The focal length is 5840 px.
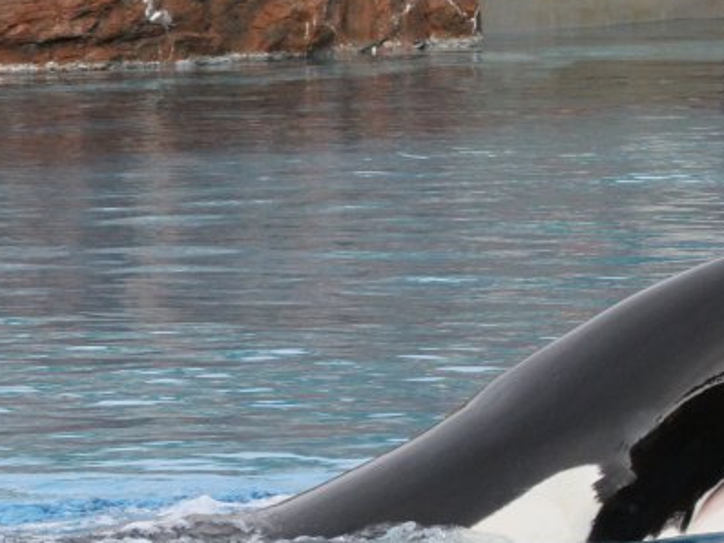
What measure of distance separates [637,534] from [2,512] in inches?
104

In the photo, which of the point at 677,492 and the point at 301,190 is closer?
the point at 677,492

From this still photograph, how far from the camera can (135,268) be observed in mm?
24503

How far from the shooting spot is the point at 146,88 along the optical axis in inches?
2124

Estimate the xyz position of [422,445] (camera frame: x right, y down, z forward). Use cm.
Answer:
(12, 34, 1145)

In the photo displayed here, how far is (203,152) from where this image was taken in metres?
37.5

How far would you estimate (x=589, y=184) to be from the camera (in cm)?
3069

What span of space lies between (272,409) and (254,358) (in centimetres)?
222

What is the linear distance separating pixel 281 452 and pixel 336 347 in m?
4.14

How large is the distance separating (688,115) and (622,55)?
18306 mm

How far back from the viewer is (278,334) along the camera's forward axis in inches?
794

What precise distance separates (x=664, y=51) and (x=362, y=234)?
33469 millimetres

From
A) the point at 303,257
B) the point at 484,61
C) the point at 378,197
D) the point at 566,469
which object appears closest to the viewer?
the point at 566,469

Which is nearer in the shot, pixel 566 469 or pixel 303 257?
pixel 566 469

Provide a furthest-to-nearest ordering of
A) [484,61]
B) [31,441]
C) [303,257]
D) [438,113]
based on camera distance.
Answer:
[484,61] → [438,113] → [303,257] → [31,441]

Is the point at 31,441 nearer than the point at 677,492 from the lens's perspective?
No

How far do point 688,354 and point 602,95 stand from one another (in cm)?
3528

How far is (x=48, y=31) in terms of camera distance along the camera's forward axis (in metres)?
62.6

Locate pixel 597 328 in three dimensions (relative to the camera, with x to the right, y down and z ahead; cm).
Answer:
(45, 11, 1126)

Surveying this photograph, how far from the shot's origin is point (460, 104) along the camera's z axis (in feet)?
148

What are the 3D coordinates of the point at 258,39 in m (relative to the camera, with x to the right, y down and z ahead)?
(-1.14, -2.56, 64.25)

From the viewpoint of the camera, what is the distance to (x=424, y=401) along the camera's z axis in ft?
55.1

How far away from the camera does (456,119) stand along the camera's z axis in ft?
138
